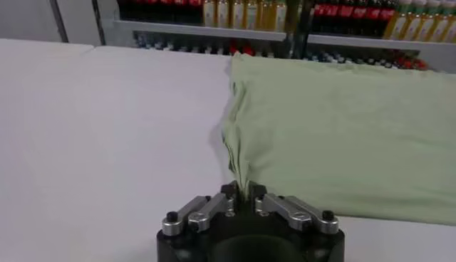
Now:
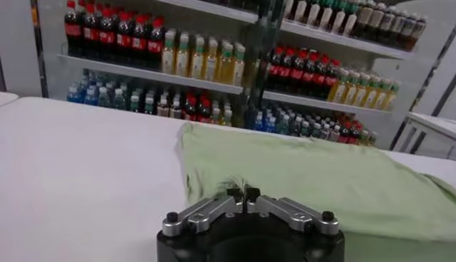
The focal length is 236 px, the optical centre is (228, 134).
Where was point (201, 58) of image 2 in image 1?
[242, 6]
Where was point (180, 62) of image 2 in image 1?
[221, 13]
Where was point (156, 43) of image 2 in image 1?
out of view
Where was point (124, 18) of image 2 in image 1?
out of view
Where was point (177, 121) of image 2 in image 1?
[225, 58]
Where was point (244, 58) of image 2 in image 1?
[286, 1]
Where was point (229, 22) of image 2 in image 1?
out of view
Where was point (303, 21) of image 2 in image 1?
out of view
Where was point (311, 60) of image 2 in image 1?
out of view
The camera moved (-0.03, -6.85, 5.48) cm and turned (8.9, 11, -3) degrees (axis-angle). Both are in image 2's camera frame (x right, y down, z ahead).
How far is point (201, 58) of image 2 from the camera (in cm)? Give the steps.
Same point in image 1: (242, 6)
Lens distortion: small
Without the rotation = (242, 6) rotated by (-8.9, -11, 3) degrees = (202, 49)
Parallax in y = 49 − 58 = -9 px, too small to triangulate
Estimated depth ≈ 123.0 cm
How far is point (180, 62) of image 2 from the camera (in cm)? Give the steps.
Same point in image 1: (221, 13)
Lens distortion: small
Without the rotation = (221, 13) rotated by (-8.9, -11, 3) degrees = (182, 53)
Parallax in y = 53 − 62 = -9 px, too small to triangulate
Estimated depth ≈ 121.9 cm
